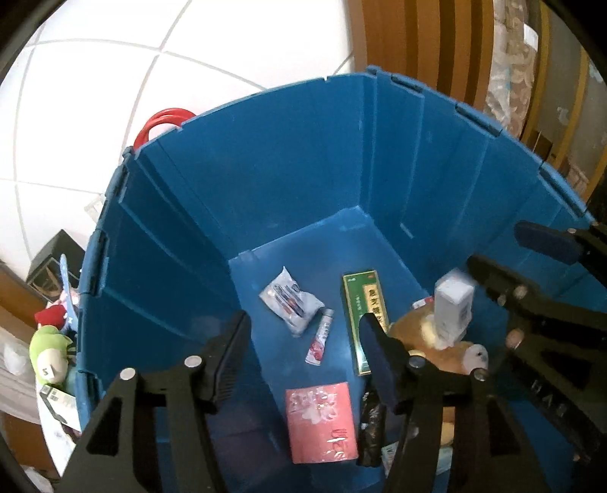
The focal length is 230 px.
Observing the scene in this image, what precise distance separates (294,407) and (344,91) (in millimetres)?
470

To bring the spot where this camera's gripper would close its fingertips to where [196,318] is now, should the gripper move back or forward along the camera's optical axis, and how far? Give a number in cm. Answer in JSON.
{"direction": "forward", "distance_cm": 10.7}

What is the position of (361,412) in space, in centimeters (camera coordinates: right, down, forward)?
(8.6, 22.6, 27.8)

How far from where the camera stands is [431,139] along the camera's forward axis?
0.775 ft

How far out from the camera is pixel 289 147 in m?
0.345

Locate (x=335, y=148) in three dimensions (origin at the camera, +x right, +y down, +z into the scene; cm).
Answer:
(5.9, -19.1, 37.8)

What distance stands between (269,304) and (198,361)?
320mm

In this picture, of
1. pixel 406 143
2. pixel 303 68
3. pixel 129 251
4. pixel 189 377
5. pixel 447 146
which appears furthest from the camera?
pixel 303 68

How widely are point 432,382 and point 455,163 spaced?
0.845ft

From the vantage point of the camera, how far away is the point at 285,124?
1.026ft

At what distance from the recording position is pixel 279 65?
412 millimetres

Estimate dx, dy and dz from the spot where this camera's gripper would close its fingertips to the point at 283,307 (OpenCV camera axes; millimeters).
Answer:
(-32, 48, 248)

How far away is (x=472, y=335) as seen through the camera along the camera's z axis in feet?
0.895

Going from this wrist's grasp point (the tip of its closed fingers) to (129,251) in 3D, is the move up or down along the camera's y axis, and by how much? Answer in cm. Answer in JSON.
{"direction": "up", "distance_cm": 4.0}

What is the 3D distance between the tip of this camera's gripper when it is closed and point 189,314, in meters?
0.156

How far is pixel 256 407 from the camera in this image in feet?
0.813

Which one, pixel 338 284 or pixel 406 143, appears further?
pixel 338 284

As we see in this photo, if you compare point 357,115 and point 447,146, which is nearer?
point 447,146

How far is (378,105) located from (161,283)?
0.381m

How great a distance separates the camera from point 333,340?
35.5 centimetres

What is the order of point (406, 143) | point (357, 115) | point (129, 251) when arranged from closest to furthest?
point (129, 251)
point (406, 143)
point (357, 115)

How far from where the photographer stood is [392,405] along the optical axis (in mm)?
65

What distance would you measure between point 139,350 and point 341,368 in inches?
11.31

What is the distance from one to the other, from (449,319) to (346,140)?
0.329 m

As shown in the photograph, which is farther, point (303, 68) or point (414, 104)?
point (303, 68)

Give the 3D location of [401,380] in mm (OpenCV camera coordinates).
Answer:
(35, 44, 69)

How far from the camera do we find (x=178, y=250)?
0.268 m
